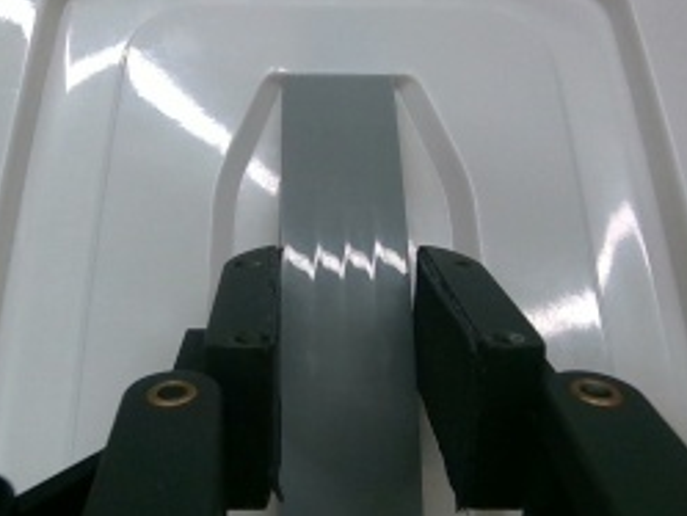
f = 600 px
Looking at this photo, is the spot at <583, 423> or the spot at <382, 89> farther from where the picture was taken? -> spot at <382, 89>
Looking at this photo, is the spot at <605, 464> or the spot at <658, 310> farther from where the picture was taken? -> spot at <658, 310>
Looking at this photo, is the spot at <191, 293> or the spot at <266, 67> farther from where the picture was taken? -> spot at <266, 67>
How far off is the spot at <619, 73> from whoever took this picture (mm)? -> 169
